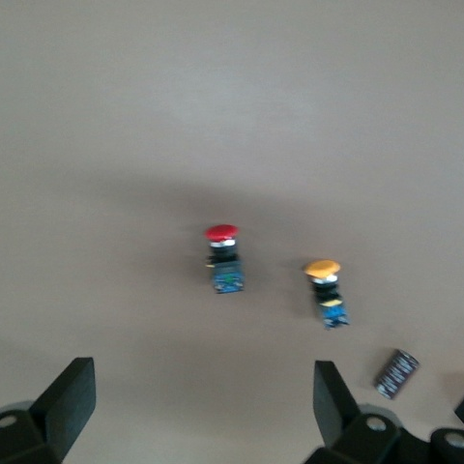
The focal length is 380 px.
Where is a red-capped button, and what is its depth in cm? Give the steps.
Location: (220, 232)
Endpoints: (205, 232), (237, 232)
Size in pixels = 237 - 205 = 32 px
True size ≈ 3.8 cm
Distance = focal length · true size / size in pixels = 380 · 3.8 / 32 = 45.1 cm
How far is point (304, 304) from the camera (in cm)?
48.6
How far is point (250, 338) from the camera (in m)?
0.496
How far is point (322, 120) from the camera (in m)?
0.431
